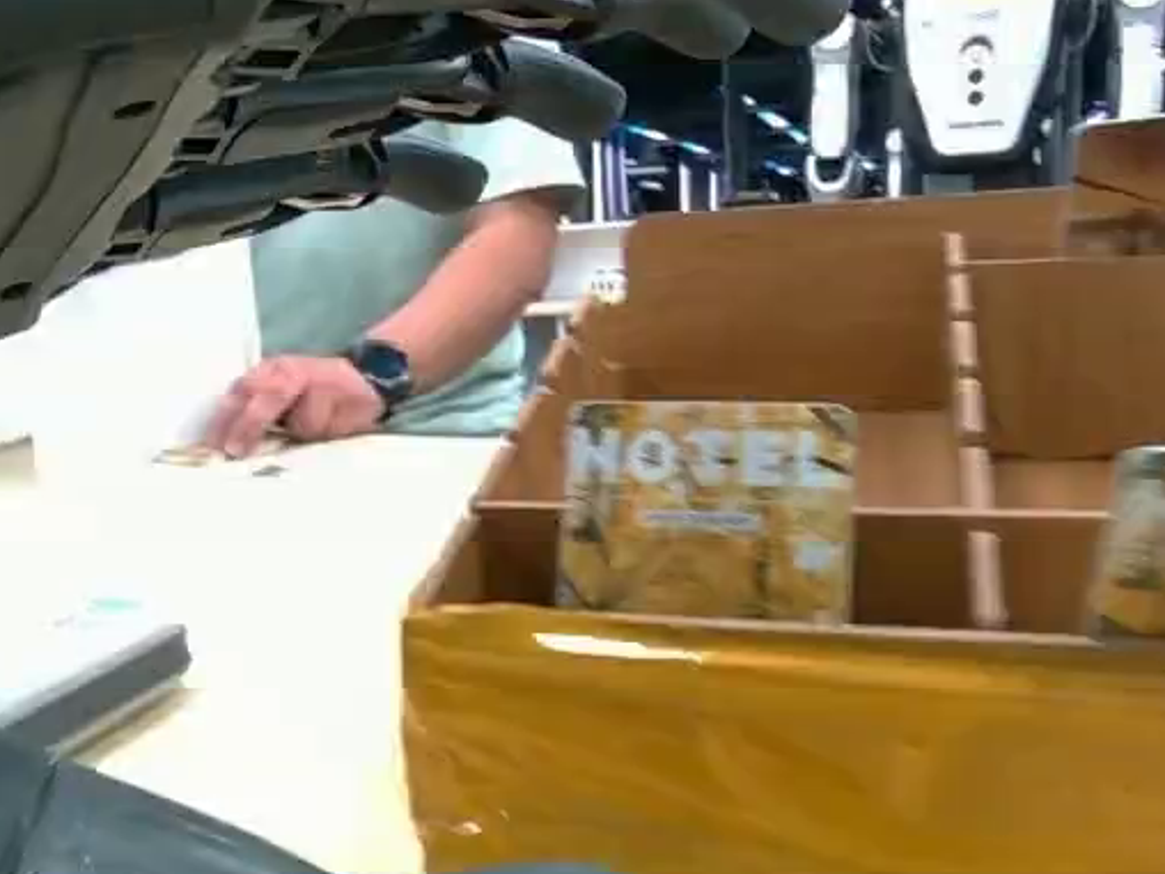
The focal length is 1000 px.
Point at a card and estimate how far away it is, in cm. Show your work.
Position in the image: (709, 485)
Endpoints: (566, 502), (852, 515)
Apparent size = sqrt((852 - 566)**2 + (515 - 502)**2) = 286 px
Real size ~ 5.5 cm
Depth = focal length * real size / apparent size = 1000 * 5.5 / 286 = 19.2 cm
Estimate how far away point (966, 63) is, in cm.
204.7
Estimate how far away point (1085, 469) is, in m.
0.26
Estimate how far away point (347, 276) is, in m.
0.94
